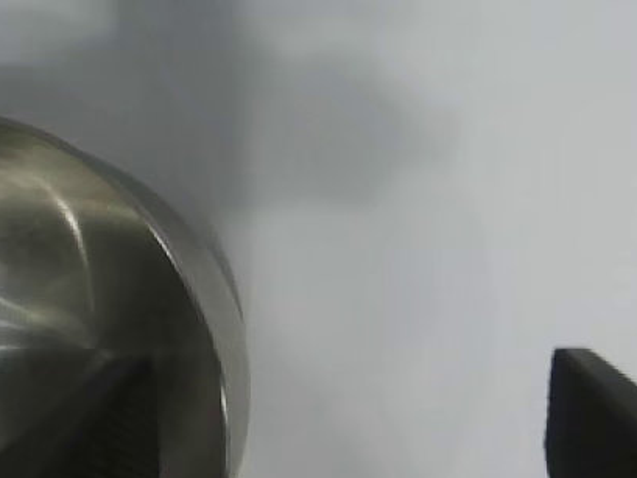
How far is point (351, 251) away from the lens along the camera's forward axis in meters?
0.33

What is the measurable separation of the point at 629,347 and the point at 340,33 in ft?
0.55

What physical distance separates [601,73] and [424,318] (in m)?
0.12

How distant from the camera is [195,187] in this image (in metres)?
0.34

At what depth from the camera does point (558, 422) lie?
4.59 inches

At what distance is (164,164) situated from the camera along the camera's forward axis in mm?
346

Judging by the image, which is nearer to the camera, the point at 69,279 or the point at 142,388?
the point at 142,388

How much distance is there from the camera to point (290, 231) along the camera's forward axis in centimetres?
33.3

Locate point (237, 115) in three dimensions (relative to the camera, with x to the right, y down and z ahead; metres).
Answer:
(-0.034, -0.052, 0.337)

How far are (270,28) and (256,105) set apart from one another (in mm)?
32

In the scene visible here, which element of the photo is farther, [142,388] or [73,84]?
[73,84]

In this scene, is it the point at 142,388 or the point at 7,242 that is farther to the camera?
the point at 7,242

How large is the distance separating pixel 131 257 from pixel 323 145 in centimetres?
9.5

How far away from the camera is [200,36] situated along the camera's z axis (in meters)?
0.34

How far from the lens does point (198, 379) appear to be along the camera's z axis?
0.33 meters

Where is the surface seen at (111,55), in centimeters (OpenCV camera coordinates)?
(-9.1, -8.1, 35.1)

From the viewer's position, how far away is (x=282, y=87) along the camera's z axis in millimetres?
332

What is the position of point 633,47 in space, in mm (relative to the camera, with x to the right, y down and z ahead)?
(118, -72, 297)

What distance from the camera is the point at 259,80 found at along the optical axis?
1.097ft
